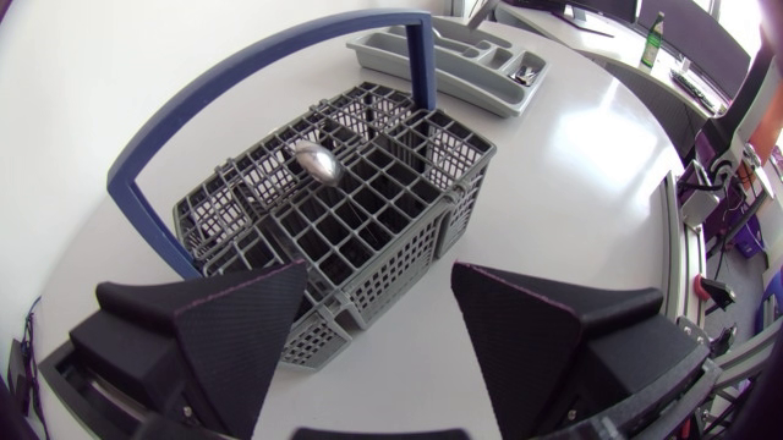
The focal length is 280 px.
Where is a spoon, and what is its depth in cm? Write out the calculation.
Position in the image: (316, 159)
Endpoints: (297, 141), (339, 182)
Apparent size = √((339 - 297)² + (182 - 141)²) = 59 px
Physical size ≈ 3.6 cm
Distance = focal length · physical size / apparent size = 280 · 3.6 / 59 = 17.1 cm
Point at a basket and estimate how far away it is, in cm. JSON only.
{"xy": [355, 214], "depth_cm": 17.0}
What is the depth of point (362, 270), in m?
0.14
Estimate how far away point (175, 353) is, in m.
0.04
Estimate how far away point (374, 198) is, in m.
0.17
